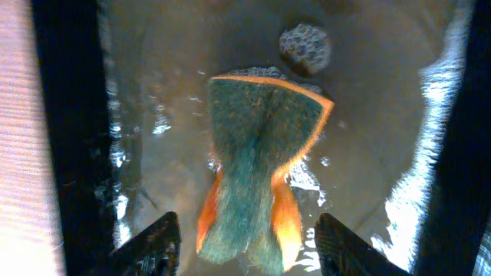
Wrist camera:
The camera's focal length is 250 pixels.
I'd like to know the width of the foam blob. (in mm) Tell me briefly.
Around 26 millimeters across.
